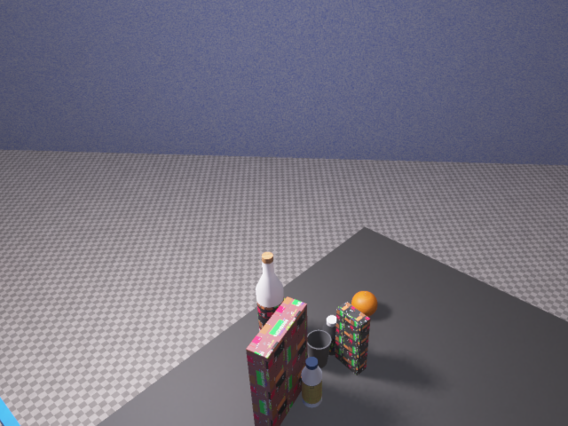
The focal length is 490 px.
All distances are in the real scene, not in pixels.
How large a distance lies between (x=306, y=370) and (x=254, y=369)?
0.558 feet

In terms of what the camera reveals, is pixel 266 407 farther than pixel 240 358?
No

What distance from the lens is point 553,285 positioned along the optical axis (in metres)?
2.475

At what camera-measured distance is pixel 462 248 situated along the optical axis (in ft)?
9.032

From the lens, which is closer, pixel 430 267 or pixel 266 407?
pixel 266 407

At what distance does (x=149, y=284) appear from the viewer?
8.560 feet

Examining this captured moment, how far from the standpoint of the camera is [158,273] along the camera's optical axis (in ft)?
8.784

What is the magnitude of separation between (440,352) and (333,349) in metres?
0.308

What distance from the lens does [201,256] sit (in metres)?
2.784

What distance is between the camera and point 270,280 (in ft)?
4.346

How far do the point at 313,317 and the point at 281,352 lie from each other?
0.426 meters

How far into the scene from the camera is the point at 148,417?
1259 millimetres

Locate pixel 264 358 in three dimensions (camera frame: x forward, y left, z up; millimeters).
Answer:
(1048, 42, -308)

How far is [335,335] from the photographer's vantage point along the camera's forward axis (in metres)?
1.338

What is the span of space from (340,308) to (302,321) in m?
0.148

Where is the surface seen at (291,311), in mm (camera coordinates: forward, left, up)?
(1150, -18, -231)
